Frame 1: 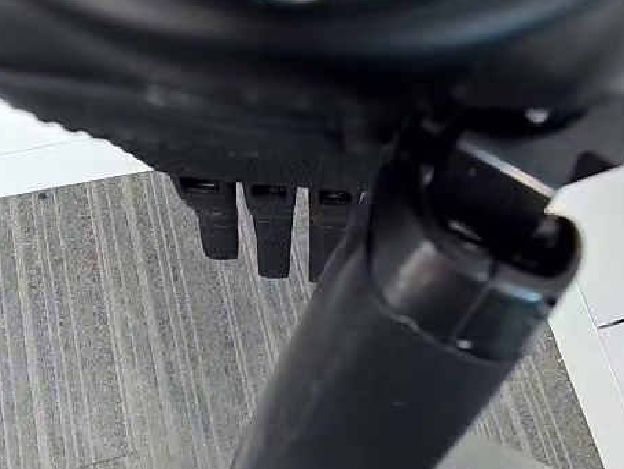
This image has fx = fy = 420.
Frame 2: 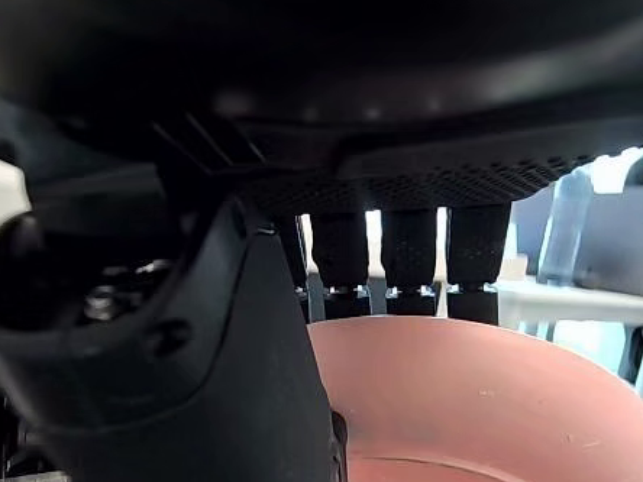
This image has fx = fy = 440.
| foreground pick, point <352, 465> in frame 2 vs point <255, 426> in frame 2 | Point <255, 426> in frame 2 |
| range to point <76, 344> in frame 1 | 62.6 cm |
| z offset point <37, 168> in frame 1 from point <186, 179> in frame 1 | 58.6 cm |
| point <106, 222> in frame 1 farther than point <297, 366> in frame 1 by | 64.3 cm |
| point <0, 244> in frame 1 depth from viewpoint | 68.3 cm |
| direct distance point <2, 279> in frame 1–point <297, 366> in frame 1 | 76.0 cm |
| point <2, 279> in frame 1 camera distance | 66.1 cm |
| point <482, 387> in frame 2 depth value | 10.5 cm |
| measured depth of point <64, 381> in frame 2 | 5.0 cm |
